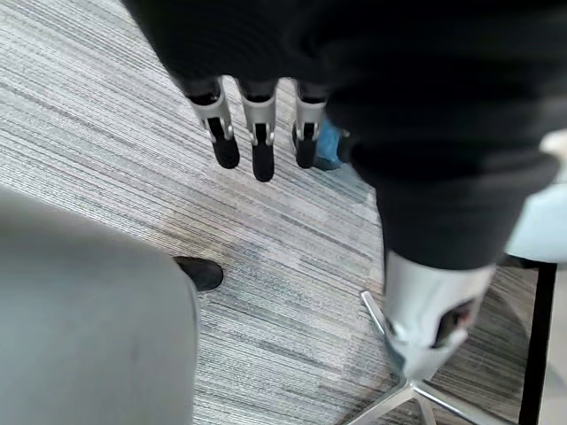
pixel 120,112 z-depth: 540 millimeters.
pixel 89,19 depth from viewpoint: 546 millimeters.
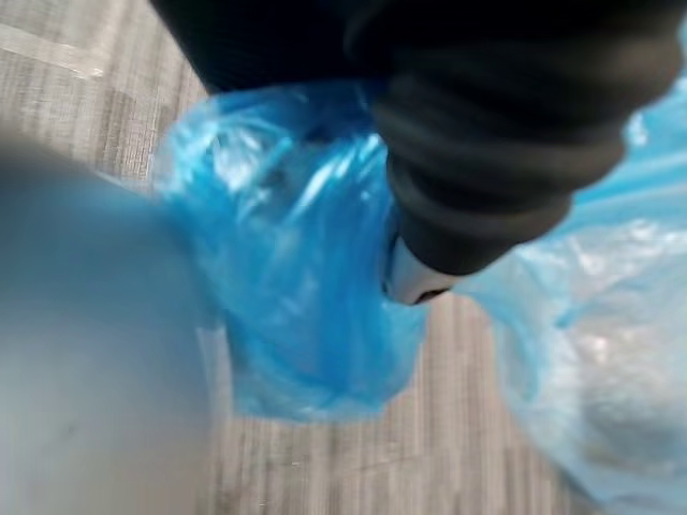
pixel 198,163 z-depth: 95 millimeters.
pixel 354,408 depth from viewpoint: 172 millimeters.
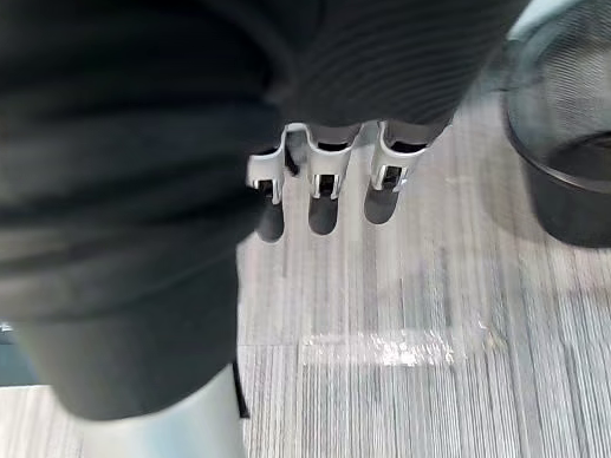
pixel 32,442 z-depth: 841 millimeters.
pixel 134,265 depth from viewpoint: 51 millimeters.
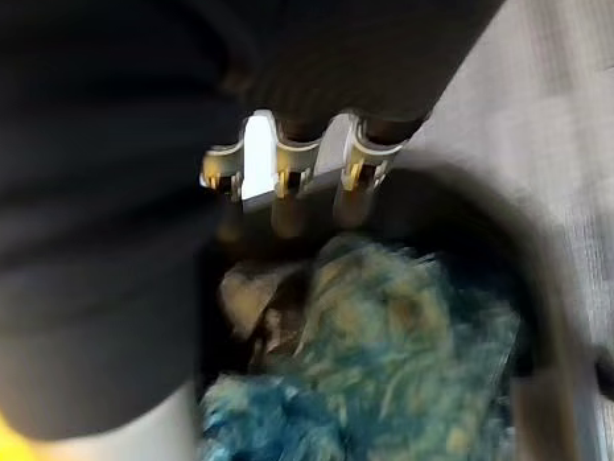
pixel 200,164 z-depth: 60 millimeters.
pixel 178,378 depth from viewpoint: 64 millimeters.
